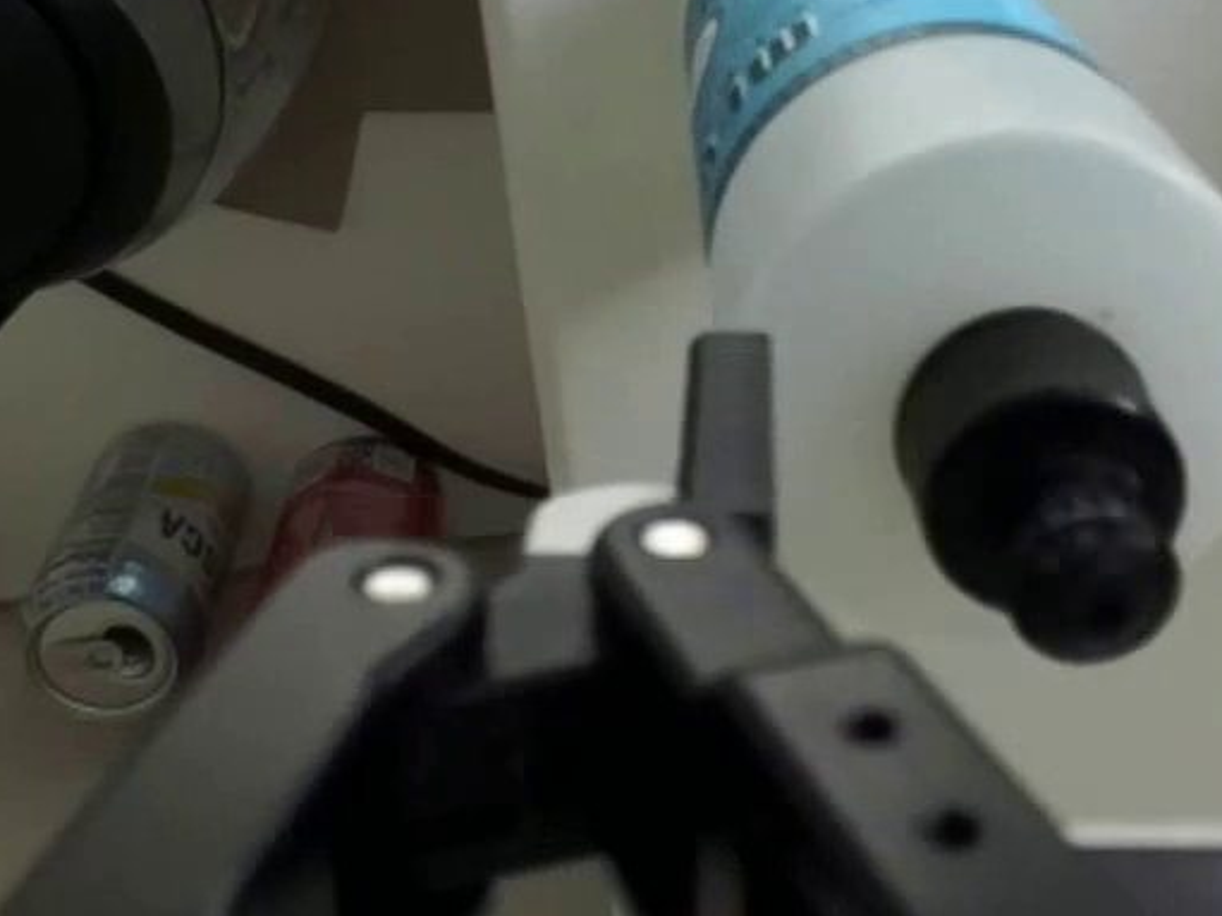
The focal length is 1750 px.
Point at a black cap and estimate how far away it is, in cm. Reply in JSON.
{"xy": [1039, 455], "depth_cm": 17.4}
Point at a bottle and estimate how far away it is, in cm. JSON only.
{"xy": [986, 257], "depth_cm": 19.1}
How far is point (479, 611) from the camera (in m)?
0.12
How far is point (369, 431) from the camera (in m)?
0.73
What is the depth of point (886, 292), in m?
0.19
